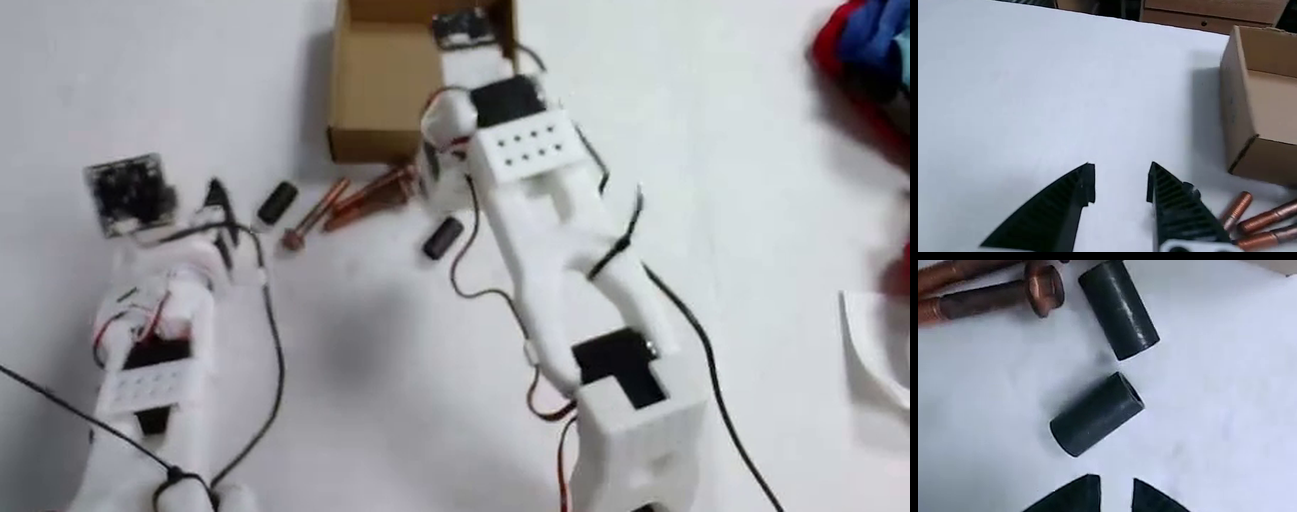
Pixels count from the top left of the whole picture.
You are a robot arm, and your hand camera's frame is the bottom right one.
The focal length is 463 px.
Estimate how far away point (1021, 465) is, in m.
0.198
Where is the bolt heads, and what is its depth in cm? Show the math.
Location: (1043, 290)
Endpoints: (1042, 267), (1048, 312)
Size in the image = sqrt((1048 - 1042)^2 + (312 - 267)^2) = 45 px
Real size: about 1.6 cm
Distance = focal length * real size / size in the image = 463 * 1.6 / 45 = 16.5 cm
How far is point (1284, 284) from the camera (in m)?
0.177
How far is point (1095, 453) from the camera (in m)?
0.195
